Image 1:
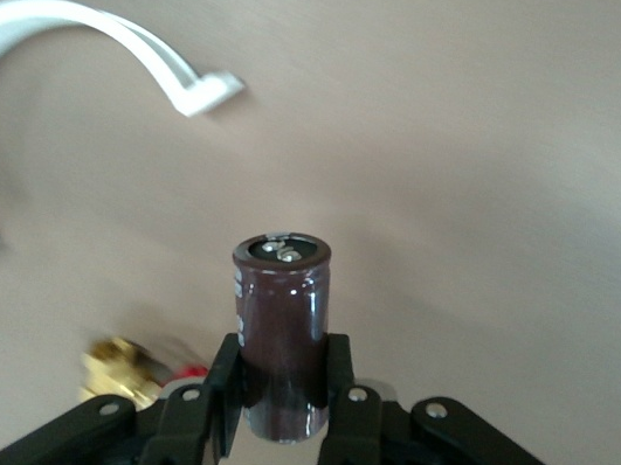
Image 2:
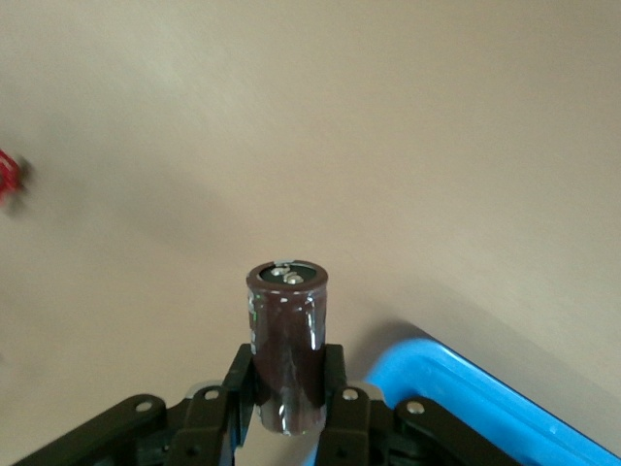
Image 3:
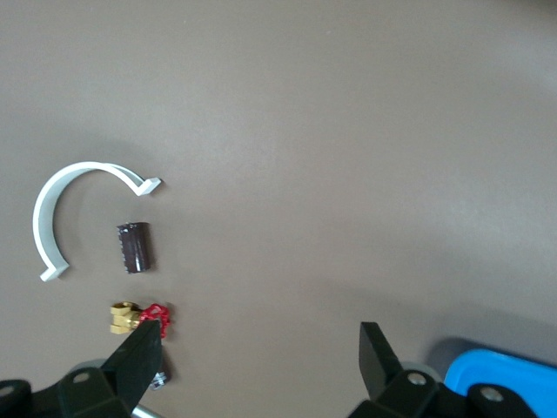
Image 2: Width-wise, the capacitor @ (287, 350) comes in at 28 mm.
